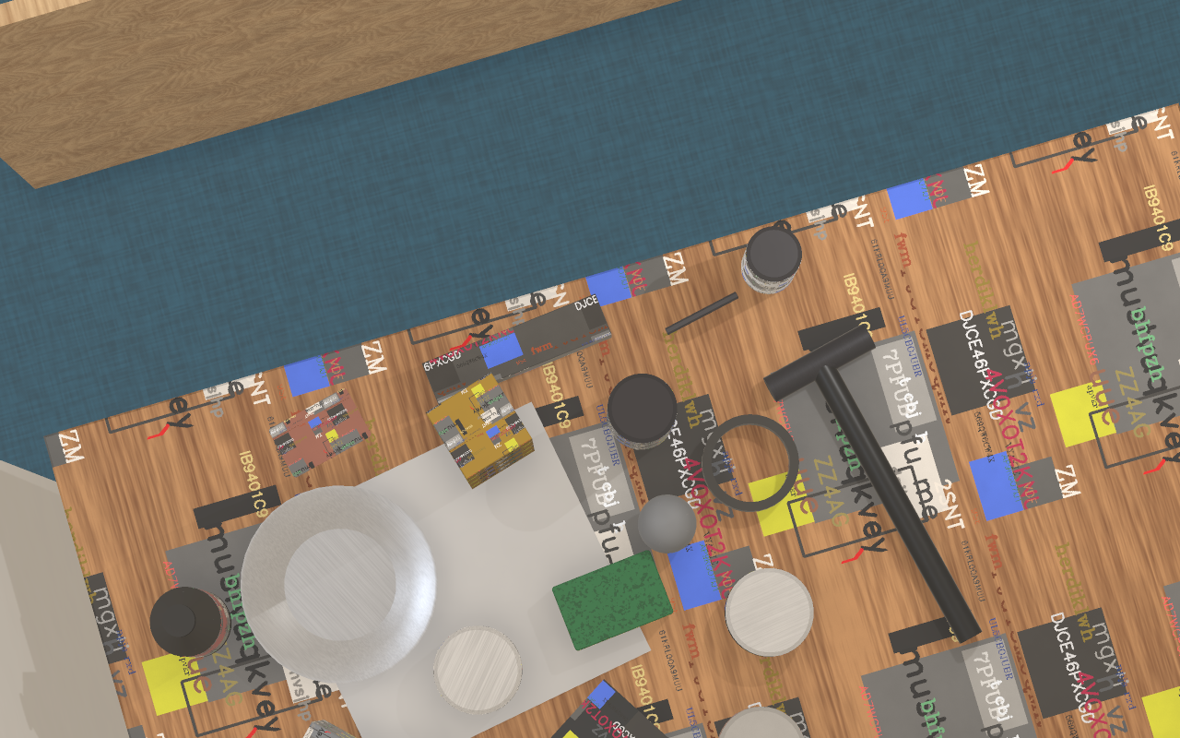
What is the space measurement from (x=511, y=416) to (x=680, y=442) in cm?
26.4

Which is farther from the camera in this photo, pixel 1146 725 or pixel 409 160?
pixel 409 160

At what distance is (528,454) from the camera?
413.7 cm

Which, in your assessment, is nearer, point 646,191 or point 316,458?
point 316,458

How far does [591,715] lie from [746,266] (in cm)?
46.0

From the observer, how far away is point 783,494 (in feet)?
13.509

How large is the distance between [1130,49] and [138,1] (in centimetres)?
142.2

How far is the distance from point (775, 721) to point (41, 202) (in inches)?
50.26

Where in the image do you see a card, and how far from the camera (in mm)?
(320, 433), 4144 mm

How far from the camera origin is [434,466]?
414.0 centimetres

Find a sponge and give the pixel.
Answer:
(612, 600)

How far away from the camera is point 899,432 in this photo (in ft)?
13.603

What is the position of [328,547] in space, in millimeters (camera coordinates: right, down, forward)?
(-253, 173, 4130)

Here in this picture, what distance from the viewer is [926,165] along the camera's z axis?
4926 mm

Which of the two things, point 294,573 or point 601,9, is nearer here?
point 294,573

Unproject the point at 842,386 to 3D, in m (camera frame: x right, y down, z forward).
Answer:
(0.244, 0.016, 4.126)

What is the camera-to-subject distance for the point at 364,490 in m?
4.119

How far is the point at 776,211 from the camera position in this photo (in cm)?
492.2

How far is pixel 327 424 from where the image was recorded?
13.599 ft
